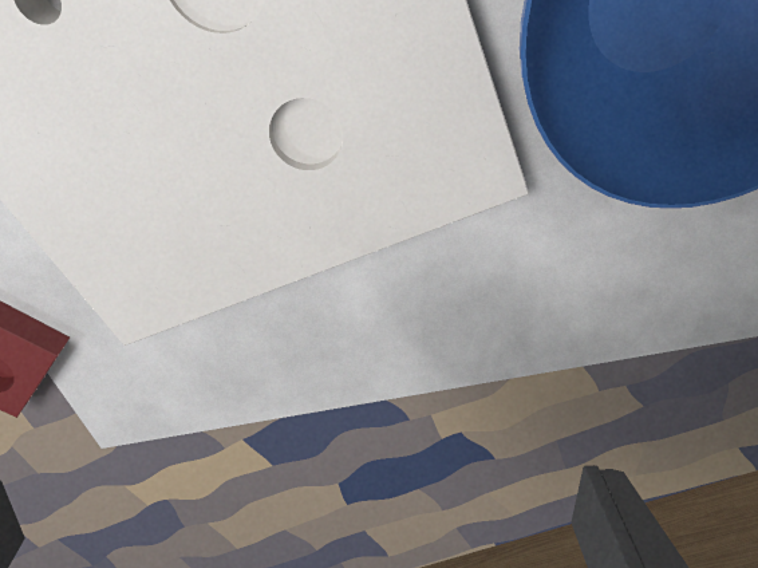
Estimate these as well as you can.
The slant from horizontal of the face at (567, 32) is 45°.
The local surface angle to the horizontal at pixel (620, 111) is 46°.
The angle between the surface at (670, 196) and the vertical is 8°.
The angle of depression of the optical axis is 57°.
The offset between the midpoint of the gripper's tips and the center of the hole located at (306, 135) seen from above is 2 centimeters.
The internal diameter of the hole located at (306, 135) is 3 centimeters.
